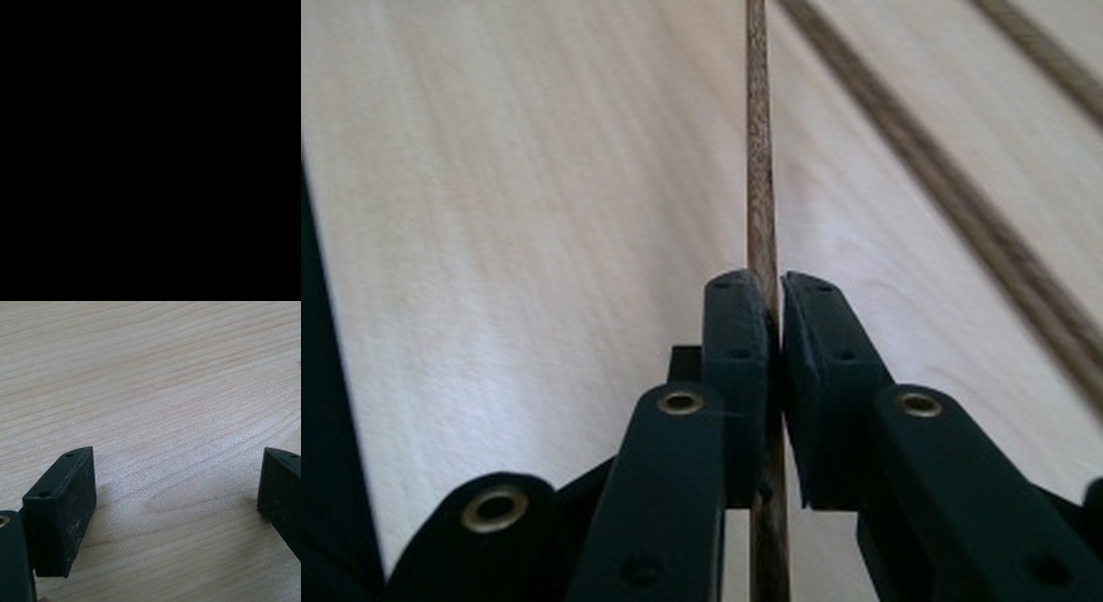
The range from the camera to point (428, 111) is 0.18m.
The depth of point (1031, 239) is 0.17m.
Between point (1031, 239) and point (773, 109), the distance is 0.09m.
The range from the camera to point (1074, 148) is 0.18m.
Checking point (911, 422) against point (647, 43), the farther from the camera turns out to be point (647, 43).
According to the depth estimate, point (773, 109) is 0.19m from the camera.
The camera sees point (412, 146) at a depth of 0.18m.
